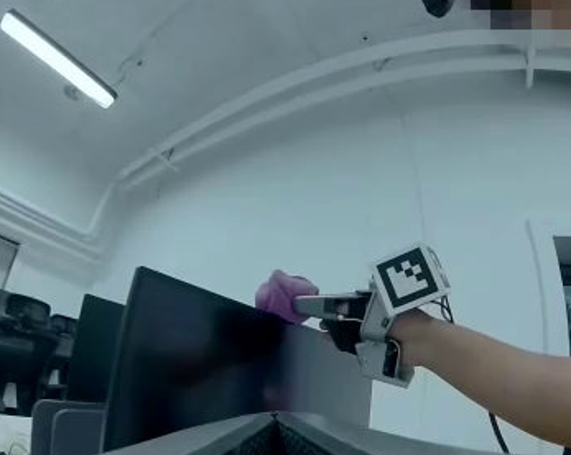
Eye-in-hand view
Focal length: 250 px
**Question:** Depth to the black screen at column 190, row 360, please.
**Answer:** 8 in.

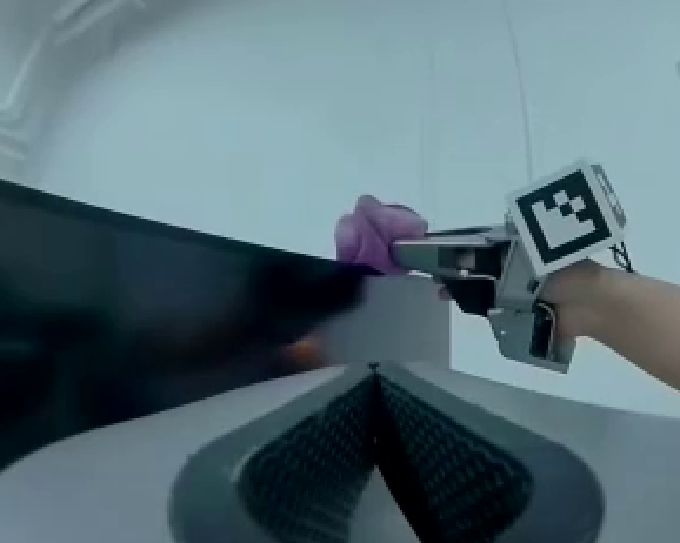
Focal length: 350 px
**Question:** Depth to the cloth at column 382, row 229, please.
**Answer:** 14 in.

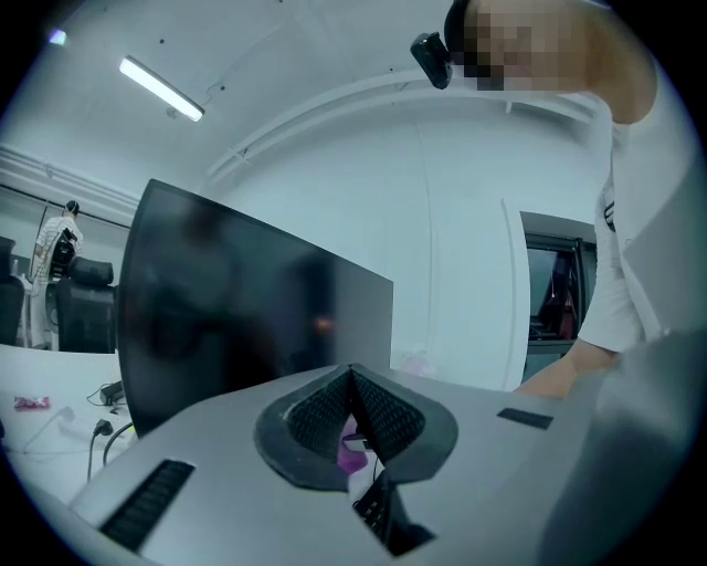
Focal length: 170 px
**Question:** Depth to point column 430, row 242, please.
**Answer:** 39 in.

